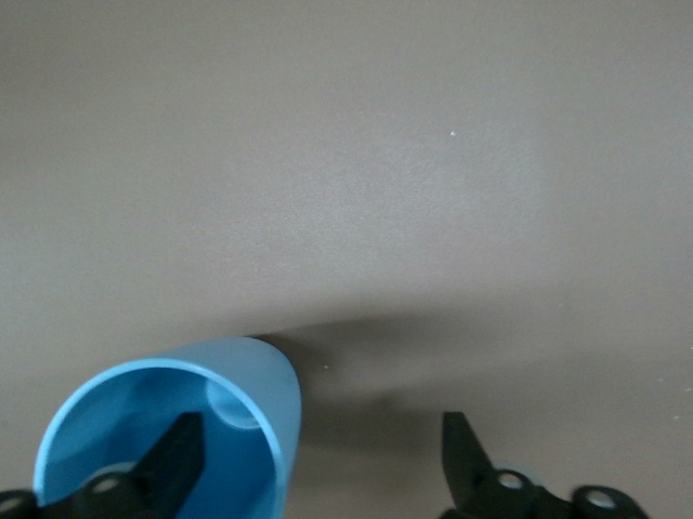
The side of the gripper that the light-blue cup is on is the left.
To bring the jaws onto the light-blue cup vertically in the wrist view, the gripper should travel 2.2 cm up.
